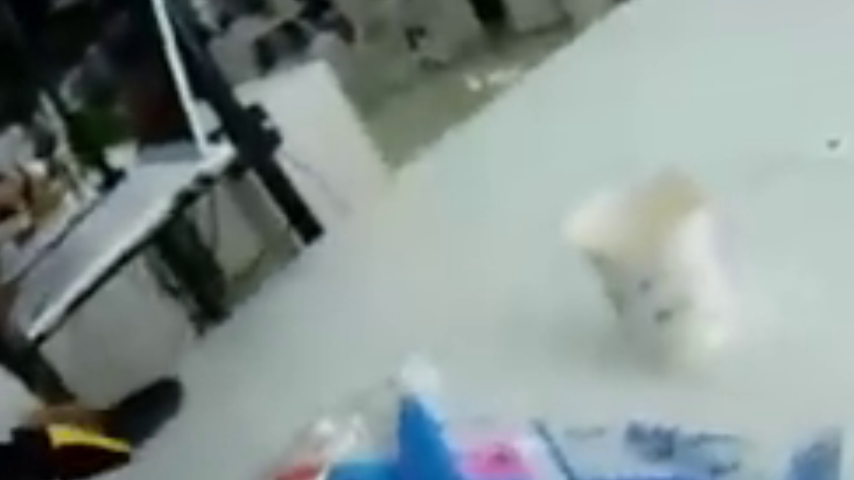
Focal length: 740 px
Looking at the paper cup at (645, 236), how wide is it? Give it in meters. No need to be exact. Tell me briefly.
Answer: The real-world width of the paper cup at (645, 236) is close to 0.06 meters.
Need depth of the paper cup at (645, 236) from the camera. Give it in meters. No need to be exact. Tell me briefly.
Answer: The depth of the paper cup at (645, 236) is 0.35 meters.
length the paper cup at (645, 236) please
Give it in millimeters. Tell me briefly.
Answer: A ruler laid along the paper cup at (645, 236) would read about 96 millimeters.
